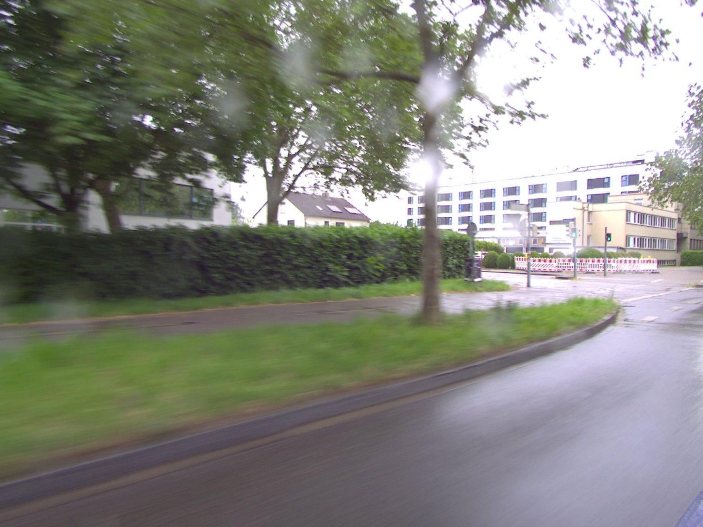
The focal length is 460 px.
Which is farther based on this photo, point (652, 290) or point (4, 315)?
point (652, 290)

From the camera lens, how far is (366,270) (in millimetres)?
18467

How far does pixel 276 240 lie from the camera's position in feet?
52.4

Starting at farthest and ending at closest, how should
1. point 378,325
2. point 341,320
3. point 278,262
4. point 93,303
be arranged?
point 278,262, point 93,303, point 341,320, point 378,325

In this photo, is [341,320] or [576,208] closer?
[341,320]

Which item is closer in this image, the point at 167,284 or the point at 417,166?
the point at 167,284

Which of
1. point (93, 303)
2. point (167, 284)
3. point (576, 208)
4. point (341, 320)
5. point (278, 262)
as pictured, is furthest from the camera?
point (576, 208)

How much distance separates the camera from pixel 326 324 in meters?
8.19

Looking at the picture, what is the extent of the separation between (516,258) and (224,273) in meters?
29.1

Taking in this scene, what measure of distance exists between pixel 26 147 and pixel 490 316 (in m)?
11.3

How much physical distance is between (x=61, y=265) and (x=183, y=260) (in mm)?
3163

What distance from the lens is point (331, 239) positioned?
58.1ft

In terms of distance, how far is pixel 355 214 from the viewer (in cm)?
7425

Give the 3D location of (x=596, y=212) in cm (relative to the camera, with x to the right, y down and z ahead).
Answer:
(2908, -583, 5443)

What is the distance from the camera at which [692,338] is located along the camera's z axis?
874 centimetres

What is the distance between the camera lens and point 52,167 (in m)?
12.9

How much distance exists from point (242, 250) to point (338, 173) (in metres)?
16.9

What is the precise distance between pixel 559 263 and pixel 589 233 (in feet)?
74.3

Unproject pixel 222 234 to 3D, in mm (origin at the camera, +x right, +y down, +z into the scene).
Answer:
(-4172, -904, 14933)

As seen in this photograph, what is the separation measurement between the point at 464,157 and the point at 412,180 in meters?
11.6

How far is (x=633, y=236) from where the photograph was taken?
53.1 meters

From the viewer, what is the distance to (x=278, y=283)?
53.0 feet

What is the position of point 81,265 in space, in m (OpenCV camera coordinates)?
(-7.37, 0.05, 12.66)
